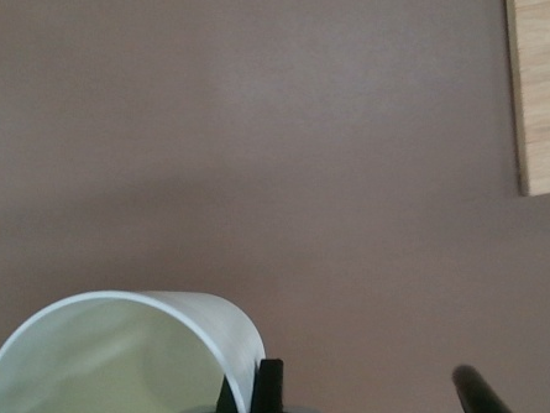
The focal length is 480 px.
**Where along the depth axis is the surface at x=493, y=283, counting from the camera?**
50.9 centimetres

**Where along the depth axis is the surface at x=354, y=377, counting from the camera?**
51.8 centimetres

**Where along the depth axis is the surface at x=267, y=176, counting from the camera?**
47.8 centimetres

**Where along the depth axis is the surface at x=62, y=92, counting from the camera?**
45.4 centimetres

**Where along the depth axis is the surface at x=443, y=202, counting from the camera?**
49.1 centimetres

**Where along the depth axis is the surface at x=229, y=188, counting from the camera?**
47.8 centimetres

